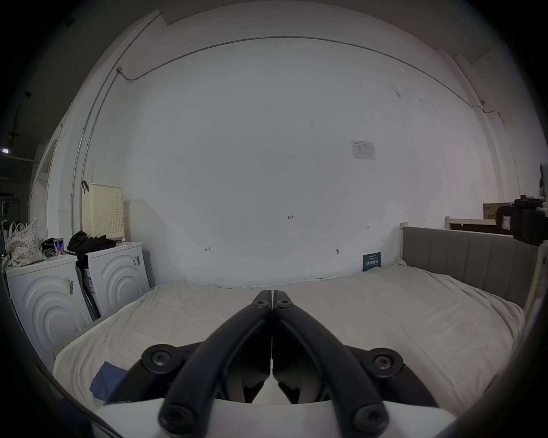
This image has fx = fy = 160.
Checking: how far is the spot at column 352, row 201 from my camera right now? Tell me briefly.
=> The camera is separated from the spot at column 352, row 201 by 113.3 centimeters.
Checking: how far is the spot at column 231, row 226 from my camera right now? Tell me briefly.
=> The camera is separated from the spot at column 231, row 226 by 114.9 centimeters.
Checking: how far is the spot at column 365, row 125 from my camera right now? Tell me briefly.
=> The camera is separated from the spot at column 365, row 125 by 111.7 centimeters.
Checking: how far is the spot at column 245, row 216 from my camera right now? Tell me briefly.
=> The camera is separated from the spot at column 245, row 216 by 114.7 centimeters.
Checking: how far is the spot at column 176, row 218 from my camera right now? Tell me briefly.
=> The camera is separated from the spot at column 176, row 218 by 115.6 centimeters.
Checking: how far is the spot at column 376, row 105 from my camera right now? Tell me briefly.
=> The camera is separated from the spot at column 376, row 105 by 110.7 centimeters.
